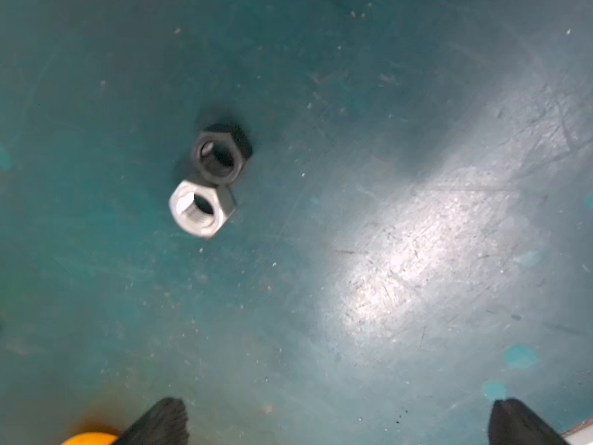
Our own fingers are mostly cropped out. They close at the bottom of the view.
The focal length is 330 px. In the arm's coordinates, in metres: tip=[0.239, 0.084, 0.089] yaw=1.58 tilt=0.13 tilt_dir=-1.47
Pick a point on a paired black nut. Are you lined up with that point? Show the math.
Paired black nut: pixel (221, 152)
Going straight down, the gripper lands at: (348, 265)
Offset right in the image ≈ -0.056 m
Offset up in the image ≈ 0.053 m
Image right, in the arm's axes = (cos(yaw), sin(yaw)) = (cos(1.58), sin(1.58)) = (-0.009, 1.000)
Image up, in the arm's axes = (-sin(yaw), cos(yaw)) = (-1.000, -0.009)
Move = offset right * image right + offset up * image up = -0.056 * (-0.009, 1.000) + 0.053 * (-1.000, -0.009) = (-0.052, -0.056) m
Goal = tip + move = (0.239, 0.084) + (-0.052, -0.056) = (0.187, 0.028) m
Distance to move = sqrt((-0.052)^2 + (-0.056)^2) = 0.076 m
Lined up (within 0.02 m)? 0.076 >= 0.02, so no
